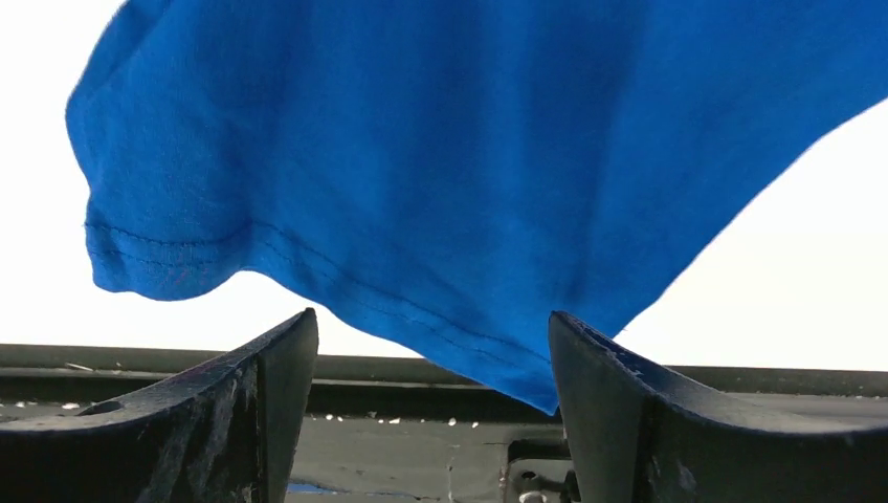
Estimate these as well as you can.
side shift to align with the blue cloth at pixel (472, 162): Right 1.2 cm.
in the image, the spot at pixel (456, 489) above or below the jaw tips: Below.
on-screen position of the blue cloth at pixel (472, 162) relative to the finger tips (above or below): Above.
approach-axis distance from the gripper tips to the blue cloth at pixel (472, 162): 2.1 cm.
